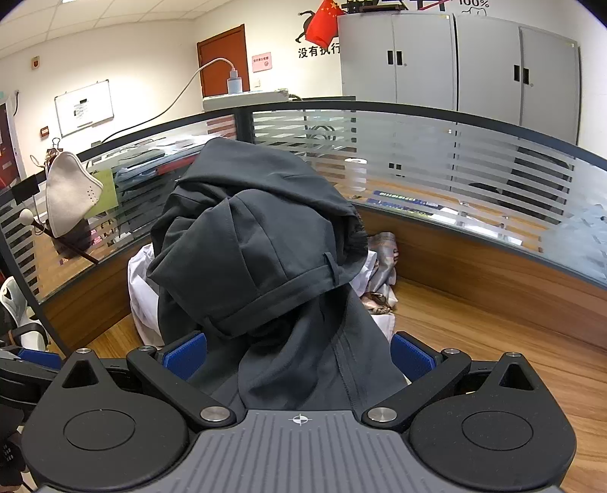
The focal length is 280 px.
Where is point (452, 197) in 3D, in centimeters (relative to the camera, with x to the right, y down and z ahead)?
(26.0, -10.2, 41.1)

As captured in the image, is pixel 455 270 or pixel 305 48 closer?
pixel 455 270

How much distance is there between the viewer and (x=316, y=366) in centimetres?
37.2

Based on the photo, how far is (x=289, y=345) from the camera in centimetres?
35.7

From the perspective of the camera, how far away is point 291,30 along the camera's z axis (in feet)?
8.332

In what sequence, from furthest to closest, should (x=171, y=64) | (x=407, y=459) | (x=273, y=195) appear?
(x=171, y=64) → (x=273, y=195) → (x=407, y=459)

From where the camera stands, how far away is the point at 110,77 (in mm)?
2734

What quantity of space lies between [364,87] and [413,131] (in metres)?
2.281

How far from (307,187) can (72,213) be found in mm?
456

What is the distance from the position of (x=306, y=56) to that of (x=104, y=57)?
10.056 feet

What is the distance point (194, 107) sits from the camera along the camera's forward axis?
147.29 inches

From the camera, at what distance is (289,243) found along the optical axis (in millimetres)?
390

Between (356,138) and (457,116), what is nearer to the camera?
(457,116)

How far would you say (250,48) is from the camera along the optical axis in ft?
9.949

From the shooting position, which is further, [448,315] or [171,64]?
[171,64]

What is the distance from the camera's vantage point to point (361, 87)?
219.6 cm

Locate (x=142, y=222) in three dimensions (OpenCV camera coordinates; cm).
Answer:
(-37.3, -8.5, 58.8)

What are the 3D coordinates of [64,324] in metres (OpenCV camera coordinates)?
(-0.536, 0.153, 0.451)

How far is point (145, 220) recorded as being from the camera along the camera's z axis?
0.593 metres

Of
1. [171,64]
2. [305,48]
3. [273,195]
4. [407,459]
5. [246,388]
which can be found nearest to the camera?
[407,459]

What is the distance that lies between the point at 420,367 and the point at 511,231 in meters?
0.417

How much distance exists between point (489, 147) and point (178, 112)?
174.80 inches

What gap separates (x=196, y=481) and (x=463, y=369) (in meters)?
0.075
